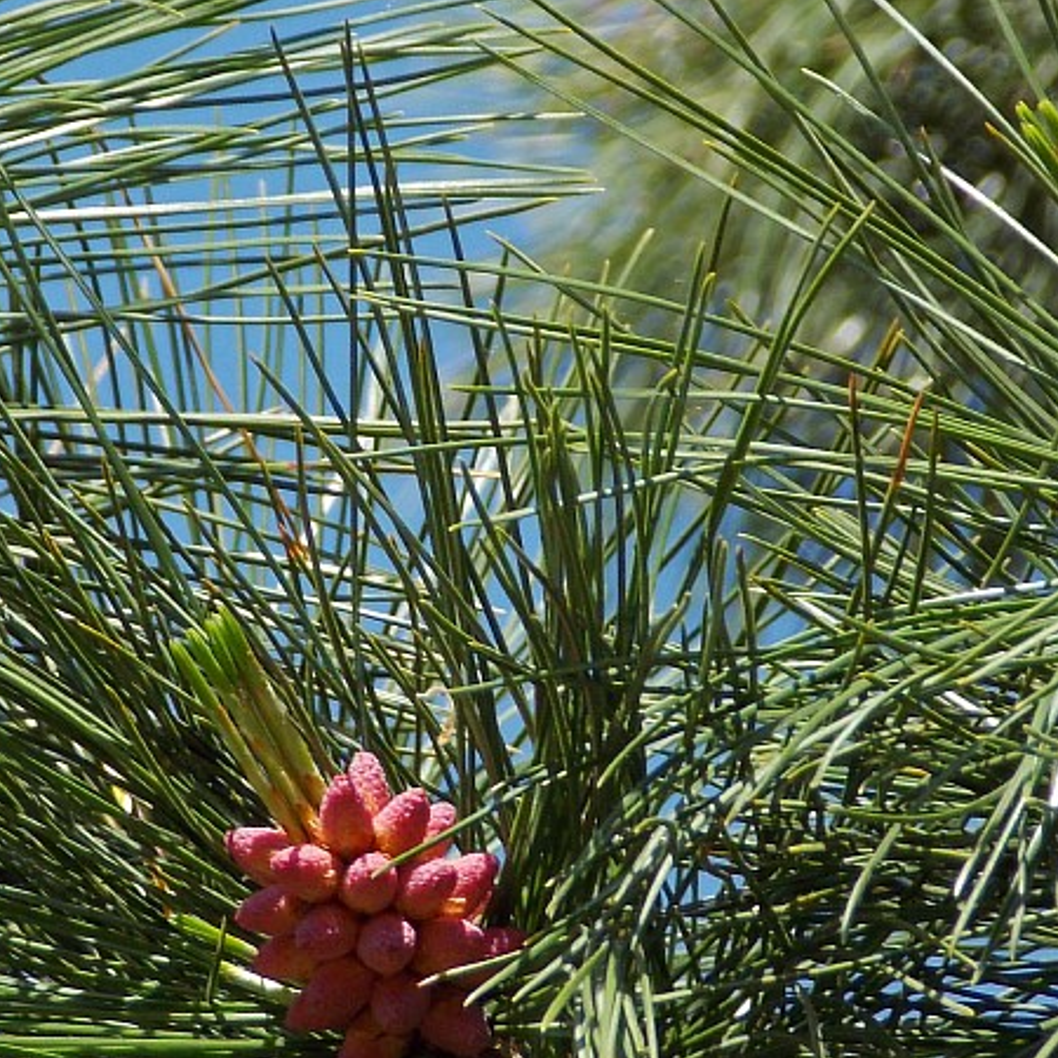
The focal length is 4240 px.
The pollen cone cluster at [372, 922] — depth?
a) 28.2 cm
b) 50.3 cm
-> b
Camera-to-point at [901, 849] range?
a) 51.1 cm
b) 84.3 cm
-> a
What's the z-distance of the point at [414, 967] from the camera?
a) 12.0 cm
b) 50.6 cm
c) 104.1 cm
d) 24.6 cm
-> b
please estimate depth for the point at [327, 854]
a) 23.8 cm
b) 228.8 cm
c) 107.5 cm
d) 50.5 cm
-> d
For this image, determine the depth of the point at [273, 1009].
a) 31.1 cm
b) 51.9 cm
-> b
